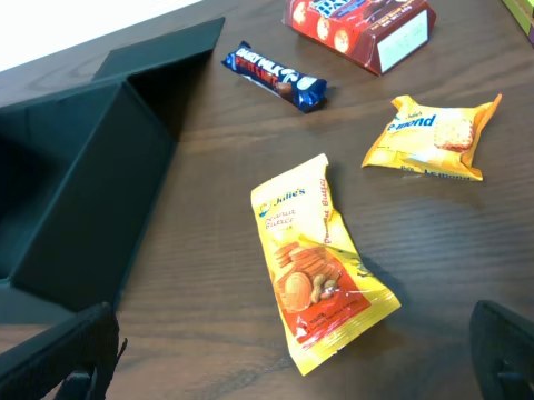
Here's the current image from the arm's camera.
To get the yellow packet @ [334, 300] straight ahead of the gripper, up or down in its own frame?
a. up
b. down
b
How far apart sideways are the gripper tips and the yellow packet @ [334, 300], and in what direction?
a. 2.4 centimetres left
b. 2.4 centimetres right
b
